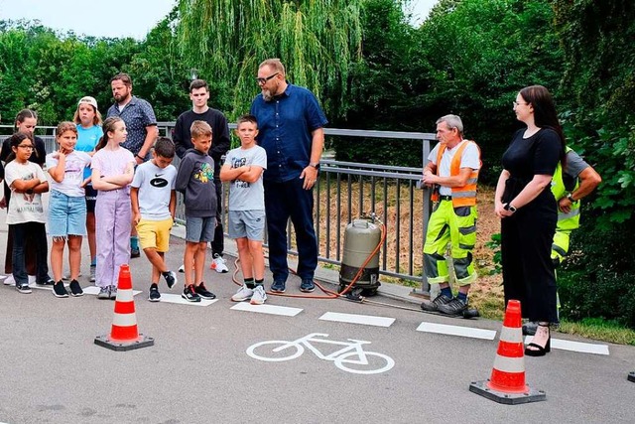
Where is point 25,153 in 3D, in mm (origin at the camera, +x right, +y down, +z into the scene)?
(-2755, -552, 8484)

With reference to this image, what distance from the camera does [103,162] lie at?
8273 mm

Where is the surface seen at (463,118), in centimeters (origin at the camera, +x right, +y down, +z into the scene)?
(412, -263, 2536)

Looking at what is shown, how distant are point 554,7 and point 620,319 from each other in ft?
11.0

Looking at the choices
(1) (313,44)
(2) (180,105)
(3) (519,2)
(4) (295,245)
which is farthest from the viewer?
(2) (180,105)

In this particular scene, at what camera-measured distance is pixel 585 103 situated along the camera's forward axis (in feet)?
30.5

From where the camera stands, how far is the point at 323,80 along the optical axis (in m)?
25.0

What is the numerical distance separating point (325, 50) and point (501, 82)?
4.91m

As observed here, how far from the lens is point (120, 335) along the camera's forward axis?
658 centimetres

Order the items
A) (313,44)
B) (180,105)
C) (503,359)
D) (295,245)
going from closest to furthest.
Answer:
(503,359) → (295,245) → (313,44) → (180,105)

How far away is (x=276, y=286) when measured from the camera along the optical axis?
28.5 feet

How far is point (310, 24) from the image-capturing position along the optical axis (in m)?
23.9

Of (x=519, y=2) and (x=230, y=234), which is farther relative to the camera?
(x=519, y=2)

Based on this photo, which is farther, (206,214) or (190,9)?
(190,9)

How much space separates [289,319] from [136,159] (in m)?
2.96

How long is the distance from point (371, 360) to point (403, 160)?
18.5 metres

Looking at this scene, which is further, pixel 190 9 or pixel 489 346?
pixel 190 9

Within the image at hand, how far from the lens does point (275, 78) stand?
27.5 ft

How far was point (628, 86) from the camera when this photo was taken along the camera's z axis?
28.2ft

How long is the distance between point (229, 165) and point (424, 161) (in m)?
1.80

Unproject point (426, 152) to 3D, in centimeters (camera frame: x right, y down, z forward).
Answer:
(101, -55, 833)

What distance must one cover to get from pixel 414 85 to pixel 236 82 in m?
5.48

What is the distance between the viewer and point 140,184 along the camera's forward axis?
8086 millimetres
